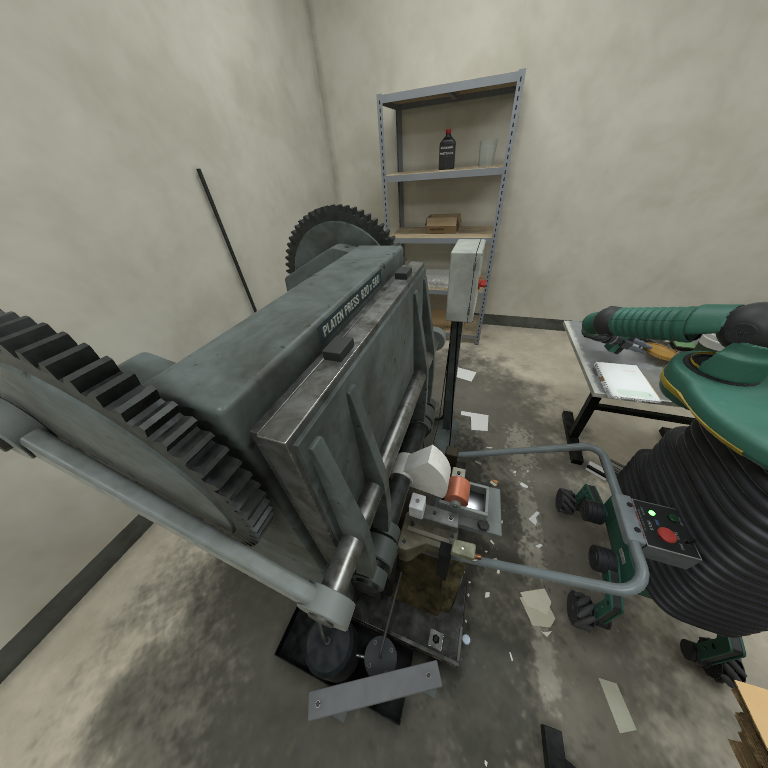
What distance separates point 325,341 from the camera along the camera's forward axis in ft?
1.833

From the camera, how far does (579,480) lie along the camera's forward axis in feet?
4.977

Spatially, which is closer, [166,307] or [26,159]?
[26,159]

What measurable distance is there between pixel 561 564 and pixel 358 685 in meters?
0.981

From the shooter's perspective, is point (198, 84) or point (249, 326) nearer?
point (249, 326)

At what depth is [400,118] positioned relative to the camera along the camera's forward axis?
2149mm

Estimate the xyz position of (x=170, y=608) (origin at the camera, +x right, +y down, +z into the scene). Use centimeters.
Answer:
(-94.9, 99.8, 120.2)

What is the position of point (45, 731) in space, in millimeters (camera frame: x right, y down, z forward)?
(-1195, 1226, 954)

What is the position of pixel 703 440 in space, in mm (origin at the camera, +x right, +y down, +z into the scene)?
(821, 145, 695)

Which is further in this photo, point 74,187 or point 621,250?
point 621,250

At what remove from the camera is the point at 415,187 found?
7.884 feet

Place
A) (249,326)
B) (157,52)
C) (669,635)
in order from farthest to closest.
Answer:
(157,52) > (669,635) > (249,326)

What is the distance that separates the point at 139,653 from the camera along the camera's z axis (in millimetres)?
1094

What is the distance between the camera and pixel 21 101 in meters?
0.891

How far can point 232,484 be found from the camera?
0.389 metres

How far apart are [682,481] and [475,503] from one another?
592 millimetres

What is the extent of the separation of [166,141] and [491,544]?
8.105 feet

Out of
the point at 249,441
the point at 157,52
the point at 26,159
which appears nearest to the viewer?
the point at 249,441

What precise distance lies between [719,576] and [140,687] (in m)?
1.898

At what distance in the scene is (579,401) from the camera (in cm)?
197.8

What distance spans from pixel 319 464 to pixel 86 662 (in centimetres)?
161.9

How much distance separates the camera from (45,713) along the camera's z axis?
3.239ft

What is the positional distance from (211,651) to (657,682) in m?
1.646
